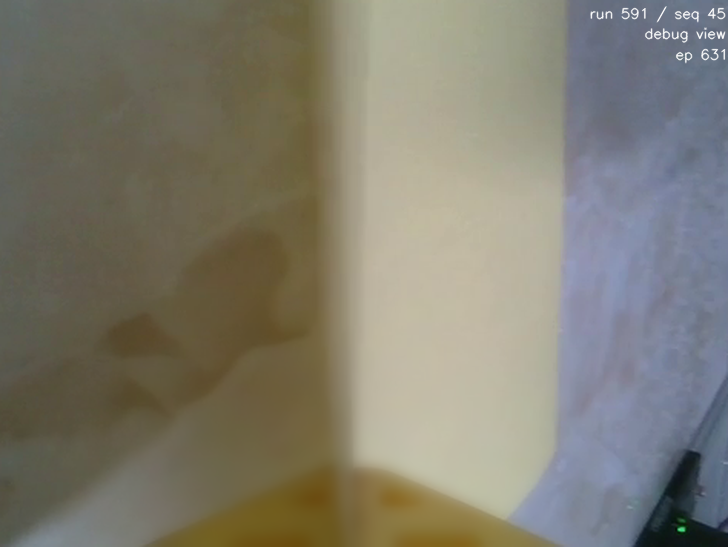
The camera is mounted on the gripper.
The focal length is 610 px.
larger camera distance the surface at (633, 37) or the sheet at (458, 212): The surface at (633, 37)
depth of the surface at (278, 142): 114 mm
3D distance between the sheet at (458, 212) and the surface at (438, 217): 10 mm
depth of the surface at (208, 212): 105 mm
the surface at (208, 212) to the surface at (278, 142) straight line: 20 mm
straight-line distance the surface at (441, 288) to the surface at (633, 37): 160 mm
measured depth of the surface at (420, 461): 174 mm
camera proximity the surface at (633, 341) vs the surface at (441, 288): The surface at (441, 288)
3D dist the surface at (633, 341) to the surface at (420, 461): 199 mm
